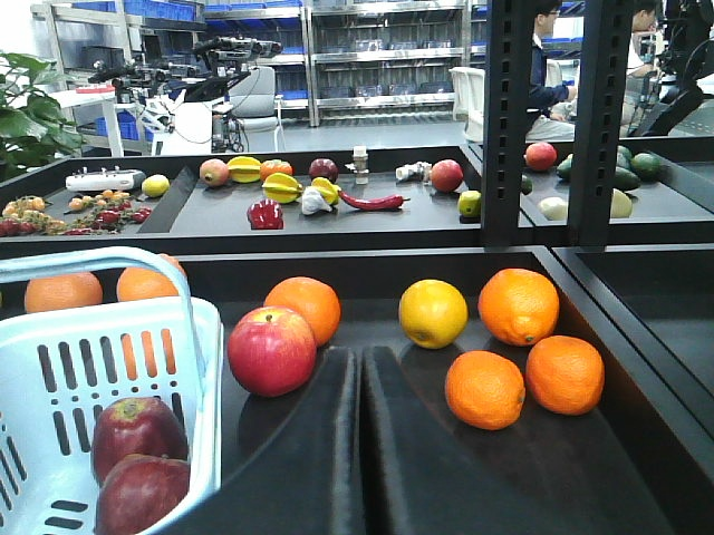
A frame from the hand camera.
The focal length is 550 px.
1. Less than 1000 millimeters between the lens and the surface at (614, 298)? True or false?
True.
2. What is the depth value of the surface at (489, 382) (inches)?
It's about 20.4 inches away.
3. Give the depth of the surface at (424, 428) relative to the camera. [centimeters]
Roughly 8.4 centimeters.
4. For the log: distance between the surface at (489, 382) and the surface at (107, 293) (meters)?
About 0.592 meters.
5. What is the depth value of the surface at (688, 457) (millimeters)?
That's 411 millimeters.
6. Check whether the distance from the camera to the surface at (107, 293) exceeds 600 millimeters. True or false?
True.
